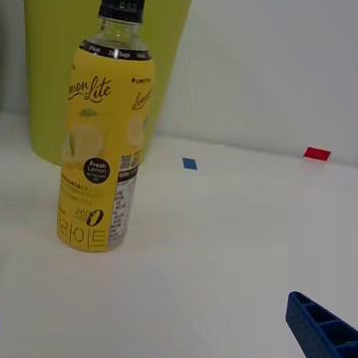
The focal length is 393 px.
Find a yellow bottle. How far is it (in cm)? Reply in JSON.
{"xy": [105, 145], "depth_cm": 28.7}
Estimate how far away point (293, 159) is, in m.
0.654
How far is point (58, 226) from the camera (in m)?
0.346
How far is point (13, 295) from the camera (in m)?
0.281
